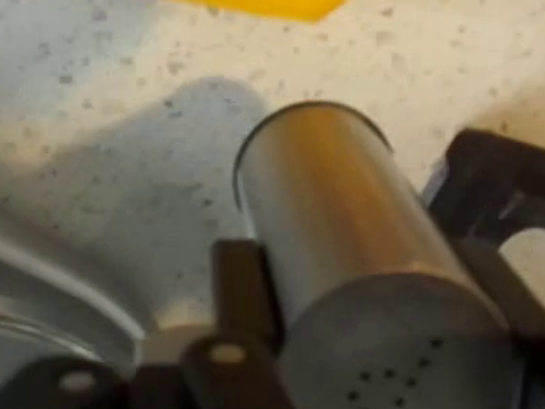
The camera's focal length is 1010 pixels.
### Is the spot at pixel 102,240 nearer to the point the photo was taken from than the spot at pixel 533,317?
no

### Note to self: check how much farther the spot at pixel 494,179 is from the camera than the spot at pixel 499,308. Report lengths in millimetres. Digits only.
121

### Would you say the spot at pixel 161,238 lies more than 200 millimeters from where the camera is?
yes

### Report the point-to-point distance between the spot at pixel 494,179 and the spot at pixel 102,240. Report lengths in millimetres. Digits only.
106

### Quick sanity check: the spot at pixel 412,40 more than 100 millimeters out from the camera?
yes

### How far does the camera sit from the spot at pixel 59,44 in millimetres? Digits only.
241

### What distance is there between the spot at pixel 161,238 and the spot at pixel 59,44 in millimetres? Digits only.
66

